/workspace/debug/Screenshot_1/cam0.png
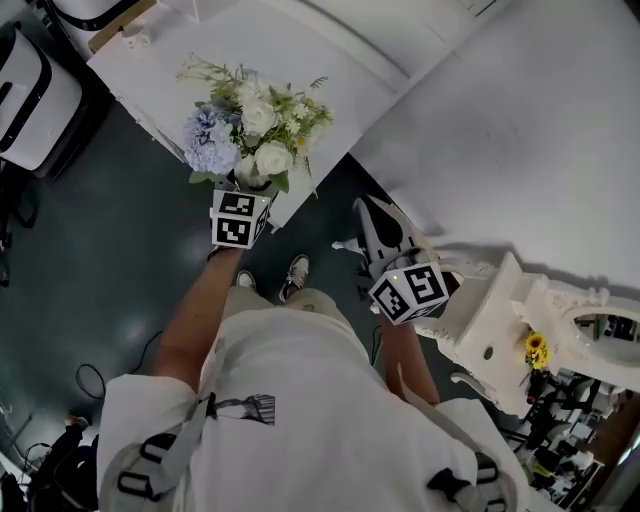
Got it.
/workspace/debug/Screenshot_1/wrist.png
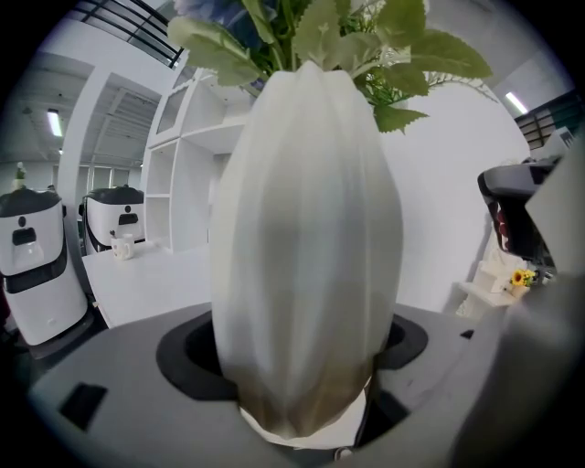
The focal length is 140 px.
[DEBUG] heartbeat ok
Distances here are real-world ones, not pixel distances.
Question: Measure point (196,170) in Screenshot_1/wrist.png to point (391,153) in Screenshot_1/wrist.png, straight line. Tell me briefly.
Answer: roughly 925mm

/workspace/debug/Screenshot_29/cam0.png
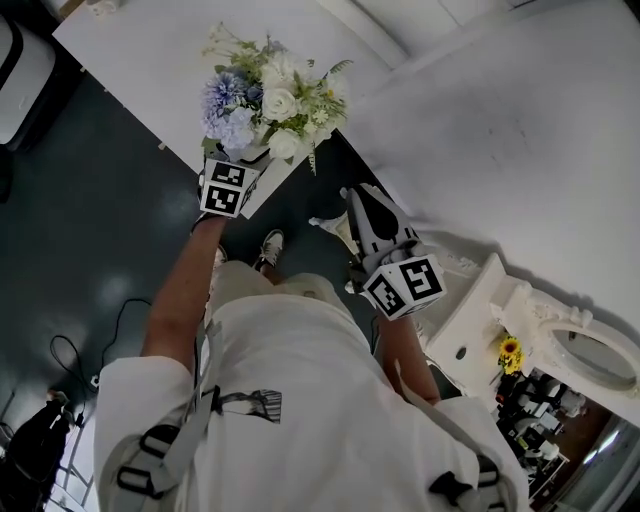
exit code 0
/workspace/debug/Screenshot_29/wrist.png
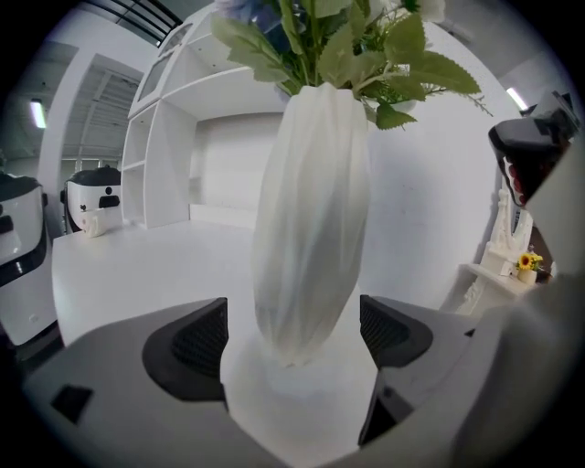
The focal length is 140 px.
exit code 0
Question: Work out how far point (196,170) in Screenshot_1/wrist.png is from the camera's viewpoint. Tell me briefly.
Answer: Close to 543mm.

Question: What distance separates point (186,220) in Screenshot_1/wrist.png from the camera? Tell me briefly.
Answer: 549mm from the camera.

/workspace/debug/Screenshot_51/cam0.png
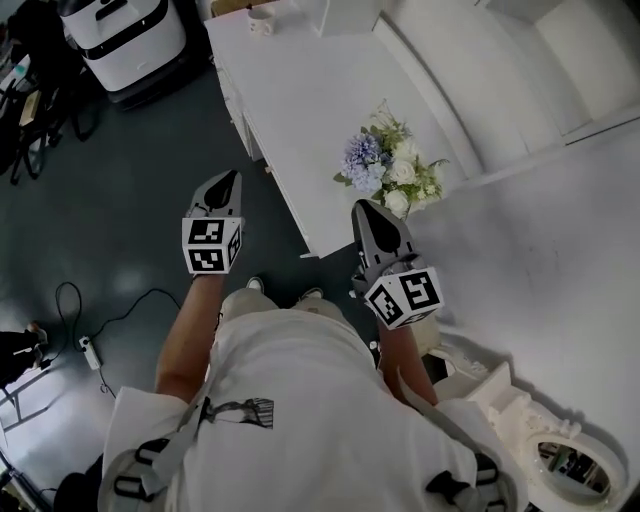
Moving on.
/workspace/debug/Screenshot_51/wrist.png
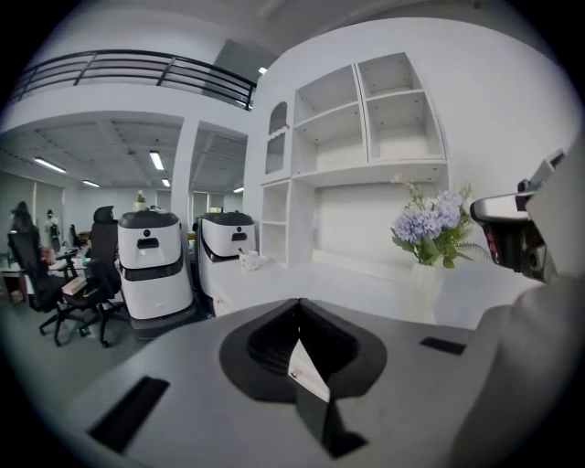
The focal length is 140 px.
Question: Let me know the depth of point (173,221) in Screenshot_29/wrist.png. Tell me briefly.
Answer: Roughly 492mm.

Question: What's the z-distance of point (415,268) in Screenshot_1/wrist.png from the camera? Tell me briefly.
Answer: Approximately 528mm.

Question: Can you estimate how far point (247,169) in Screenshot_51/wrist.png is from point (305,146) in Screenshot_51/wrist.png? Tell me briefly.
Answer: That's roughly 1236mm.

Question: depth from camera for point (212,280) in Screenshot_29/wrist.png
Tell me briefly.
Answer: 206mm.

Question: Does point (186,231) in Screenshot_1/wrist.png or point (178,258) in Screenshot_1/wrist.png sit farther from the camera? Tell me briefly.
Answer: Point (186,231) in Screenshot_1/wrist.png lies farther out.

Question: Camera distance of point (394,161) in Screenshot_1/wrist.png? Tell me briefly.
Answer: 518mm, roughly.

